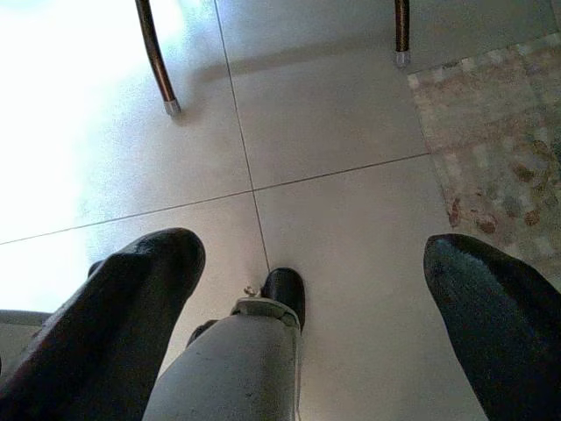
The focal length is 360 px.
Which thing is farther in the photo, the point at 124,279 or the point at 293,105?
the point at 293,105

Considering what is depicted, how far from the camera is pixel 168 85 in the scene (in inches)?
24.46

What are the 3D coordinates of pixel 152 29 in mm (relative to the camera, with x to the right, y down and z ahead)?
(-215, -296, 591)

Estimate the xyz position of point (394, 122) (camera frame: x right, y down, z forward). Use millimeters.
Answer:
(202, -149, 627)

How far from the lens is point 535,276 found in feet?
0.228

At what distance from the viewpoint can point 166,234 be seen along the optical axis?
0.297 feet

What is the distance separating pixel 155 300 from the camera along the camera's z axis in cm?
7.5

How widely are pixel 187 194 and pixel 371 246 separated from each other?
0.338m

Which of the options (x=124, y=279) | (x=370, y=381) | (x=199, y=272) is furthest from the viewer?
(x=370, y=381)

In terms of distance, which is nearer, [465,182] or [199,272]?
[199,272]

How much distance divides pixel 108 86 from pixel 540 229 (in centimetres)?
81.5

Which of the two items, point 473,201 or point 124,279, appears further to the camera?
point 473,201

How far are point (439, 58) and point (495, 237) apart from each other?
0.327m

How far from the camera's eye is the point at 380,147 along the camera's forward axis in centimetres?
62.7

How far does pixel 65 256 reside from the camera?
2.119ft

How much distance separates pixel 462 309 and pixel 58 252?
725mm

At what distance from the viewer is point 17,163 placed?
66.9 centimetres

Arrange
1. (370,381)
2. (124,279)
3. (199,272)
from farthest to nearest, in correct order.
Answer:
(370,381) → (199,272) → (124,279)

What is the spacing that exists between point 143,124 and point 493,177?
633mm

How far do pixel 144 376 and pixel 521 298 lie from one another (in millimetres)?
74

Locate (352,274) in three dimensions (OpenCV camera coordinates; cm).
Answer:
(12.4, 11.6, 61.1)

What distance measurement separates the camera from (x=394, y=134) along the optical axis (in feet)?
2.055

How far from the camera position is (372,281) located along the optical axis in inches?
23.97
